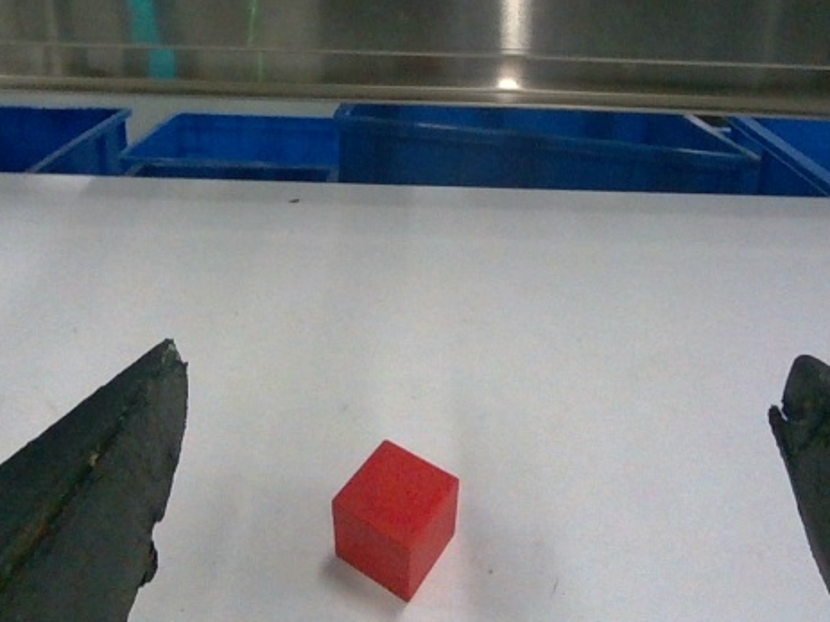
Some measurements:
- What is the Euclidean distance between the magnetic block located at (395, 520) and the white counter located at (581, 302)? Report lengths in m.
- 0.20m.
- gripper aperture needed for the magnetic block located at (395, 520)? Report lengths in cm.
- 5cm.
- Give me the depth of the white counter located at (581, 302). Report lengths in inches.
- 17in.
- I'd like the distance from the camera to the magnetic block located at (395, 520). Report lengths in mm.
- 253mm.
